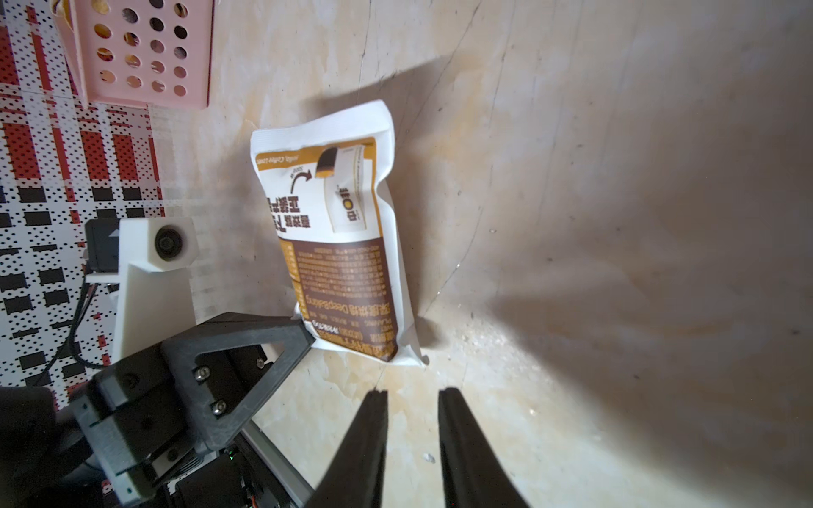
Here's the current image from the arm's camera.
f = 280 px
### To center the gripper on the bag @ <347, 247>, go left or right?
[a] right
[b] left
b

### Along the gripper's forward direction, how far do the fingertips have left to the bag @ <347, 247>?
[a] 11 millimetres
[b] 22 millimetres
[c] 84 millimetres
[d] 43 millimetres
d

